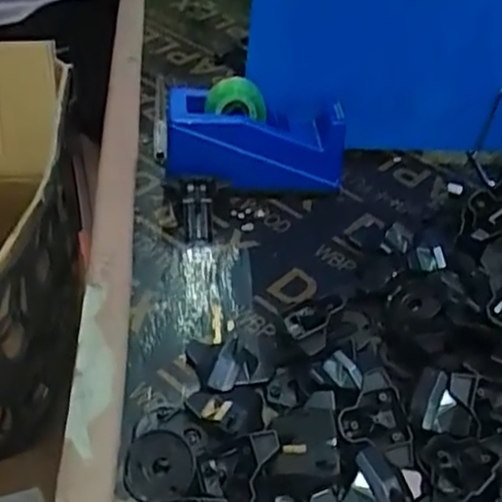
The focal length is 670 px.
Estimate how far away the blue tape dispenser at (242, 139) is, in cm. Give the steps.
Opposite edges: (165, 131), (344, 153)
Physical span ≈ 15.3 cm
Span in the image = √((344 − 165)² + (153 − 131)²) = 180 px
Distance = focal length × physical span ÷ span in the image = 670 × 15.3 ÷ 180 = 57.0 cm
